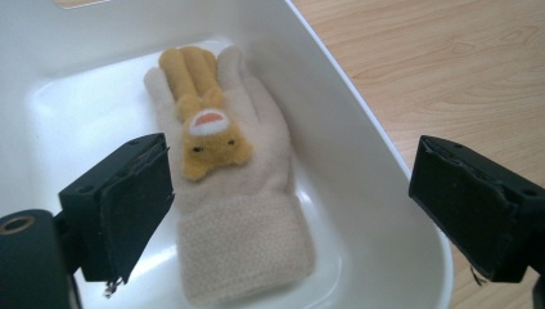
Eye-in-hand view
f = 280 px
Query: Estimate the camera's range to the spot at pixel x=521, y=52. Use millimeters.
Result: 312 millimeters
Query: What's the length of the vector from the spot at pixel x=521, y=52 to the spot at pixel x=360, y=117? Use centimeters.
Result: 30.6 centimeters
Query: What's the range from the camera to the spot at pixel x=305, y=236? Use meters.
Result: 0.172 meters
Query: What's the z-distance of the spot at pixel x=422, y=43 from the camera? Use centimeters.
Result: 30.4 centimeters
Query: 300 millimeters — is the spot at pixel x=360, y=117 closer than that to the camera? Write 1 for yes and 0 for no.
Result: 1
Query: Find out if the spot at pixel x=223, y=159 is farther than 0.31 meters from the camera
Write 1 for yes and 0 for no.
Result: 0
